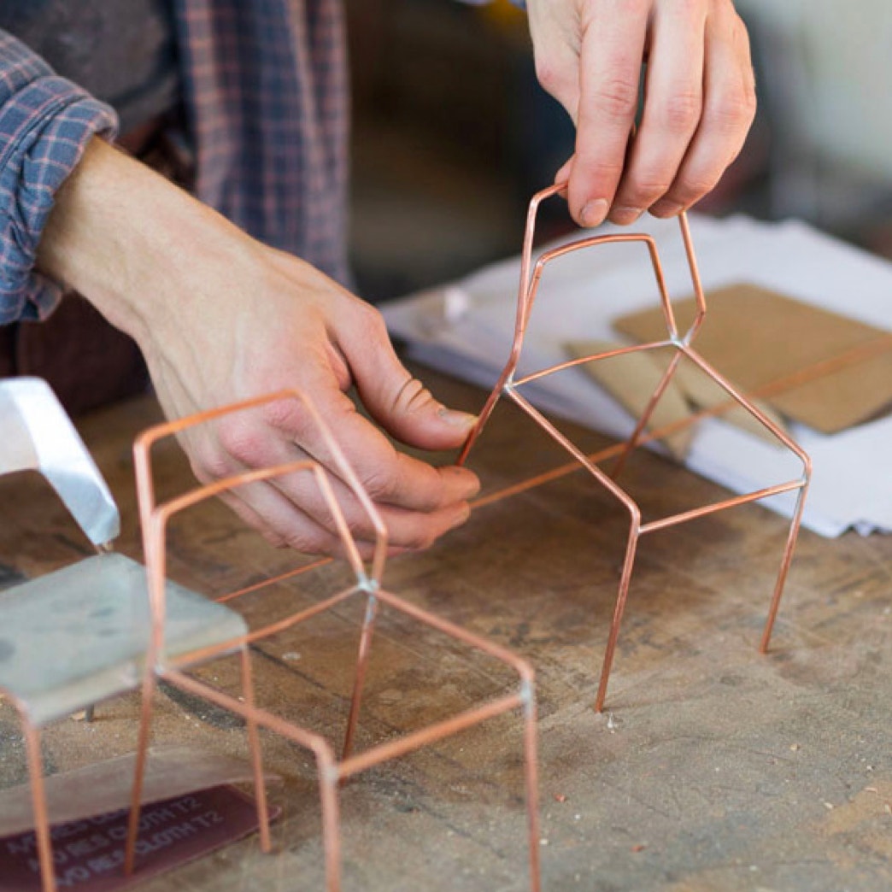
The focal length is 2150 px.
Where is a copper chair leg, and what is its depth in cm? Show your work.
Position in the image: (256, 751)
Endpoints: (243, 644), (267, 851)
Apparent size = √((267 − 243)² + (851 − 644)²) = 208 px
True size ≈ 7.1 cm
Depth = focal length × true size ÷ apparent size = 2150 × 7.1 ÷ 208 = 73.4 cm
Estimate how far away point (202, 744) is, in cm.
80.1
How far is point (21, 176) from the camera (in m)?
0.84
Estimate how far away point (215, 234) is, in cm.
80.8
